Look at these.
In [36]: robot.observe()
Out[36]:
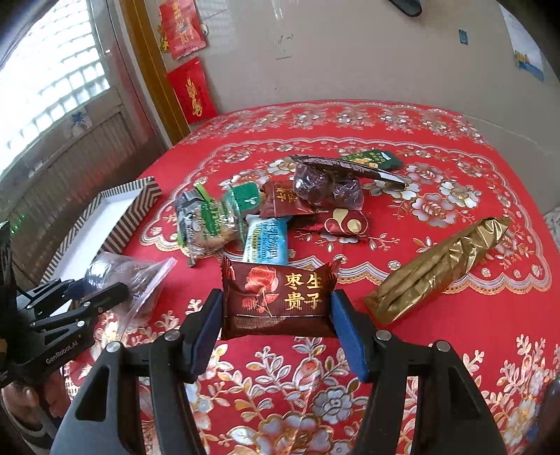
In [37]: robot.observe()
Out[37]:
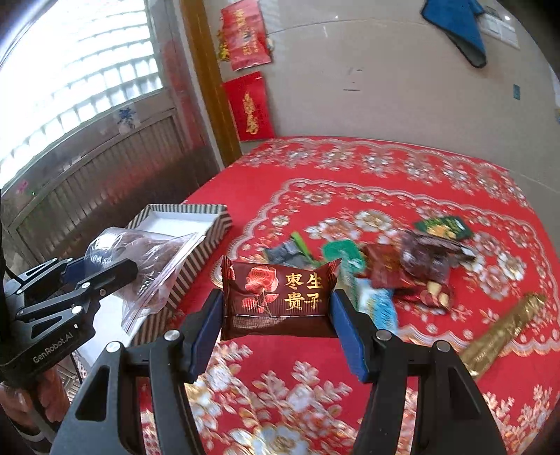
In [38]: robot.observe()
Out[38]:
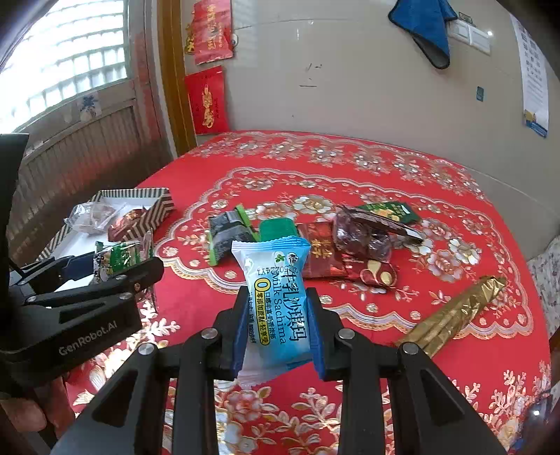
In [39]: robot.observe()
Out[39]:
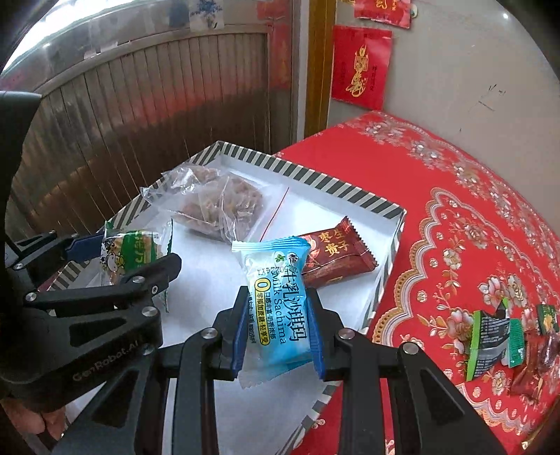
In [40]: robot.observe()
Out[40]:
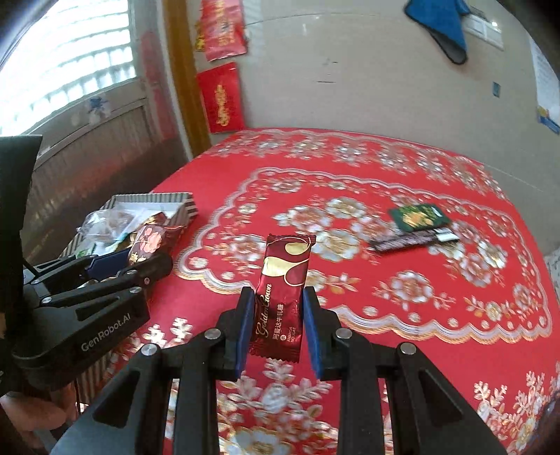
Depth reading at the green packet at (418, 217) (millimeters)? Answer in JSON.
{"estimate_mm": 256}
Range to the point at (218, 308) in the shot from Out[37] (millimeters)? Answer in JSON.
{"estimate_mm": 101}
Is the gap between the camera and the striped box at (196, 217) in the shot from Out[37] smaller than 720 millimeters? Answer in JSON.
{"estimate": true}
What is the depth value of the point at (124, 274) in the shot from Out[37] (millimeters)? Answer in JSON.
{"estimate_mm": 127}
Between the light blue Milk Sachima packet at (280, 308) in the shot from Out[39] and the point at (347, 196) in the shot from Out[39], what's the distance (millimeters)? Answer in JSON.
{"estimate_mm": 130}
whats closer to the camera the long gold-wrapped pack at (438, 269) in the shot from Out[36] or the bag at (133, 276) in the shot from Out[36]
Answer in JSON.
{"estimate": "long gold-wrapped pack"}
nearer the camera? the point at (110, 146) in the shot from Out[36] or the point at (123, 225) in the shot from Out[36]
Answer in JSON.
{"estimate": "point at (123, 225) in the shot from Out[36]"}
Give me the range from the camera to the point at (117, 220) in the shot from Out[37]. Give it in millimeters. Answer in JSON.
{"estimate_mm": 497}
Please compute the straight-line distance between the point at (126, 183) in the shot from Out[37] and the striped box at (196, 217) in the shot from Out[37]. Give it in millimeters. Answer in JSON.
{"estimate_mm": 338}
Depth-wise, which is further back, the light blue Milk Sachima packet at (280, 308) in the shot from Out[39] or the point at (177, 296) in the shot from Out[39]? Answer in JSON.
{"estimate": "point at (177, 296) in the shot from Out[39]"}
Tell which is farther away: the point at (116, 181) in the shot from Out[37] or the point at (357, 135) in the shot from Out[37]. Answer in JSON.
{"estimate": "point at (357, 135) in the shot from Out[37]"}
